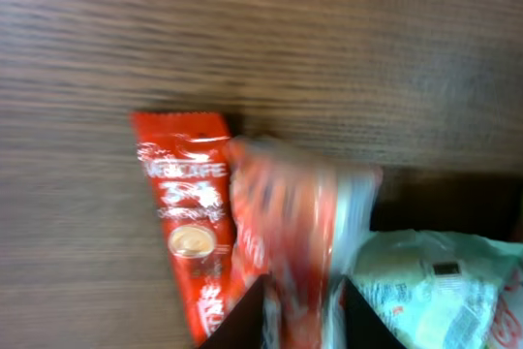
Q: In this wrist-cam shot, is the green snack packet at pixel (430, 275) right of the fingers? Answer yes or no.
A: yes
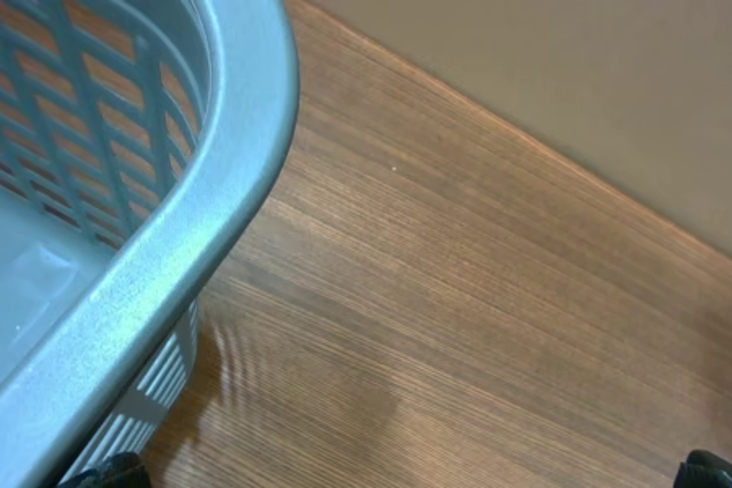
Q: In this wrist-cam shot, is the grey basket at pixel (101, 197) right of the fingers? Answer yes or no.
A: no
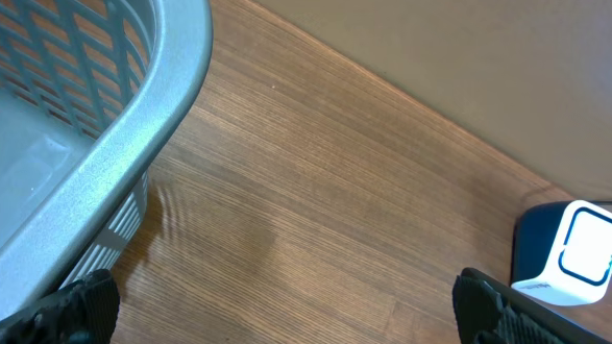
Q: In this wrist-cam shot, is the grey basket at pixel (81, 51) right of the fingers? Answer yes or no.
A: no
